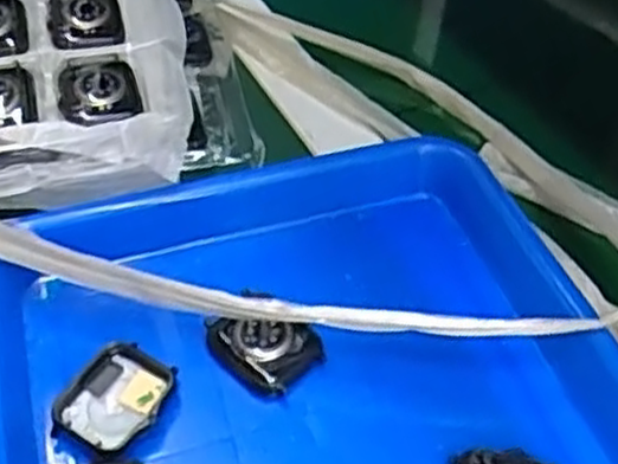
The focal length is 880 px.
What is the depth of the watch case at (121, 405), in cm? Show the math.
Opposite edges: (142, 351), (84, 445)
True size ≈ 4.5 cm
Size in the image = √((142 − 84)² + (445 − 351)²) = 110 px
Distance = focal length × true size ÷ size in the image = 880 × 4.5 ÷ 110 = 36.0 cm
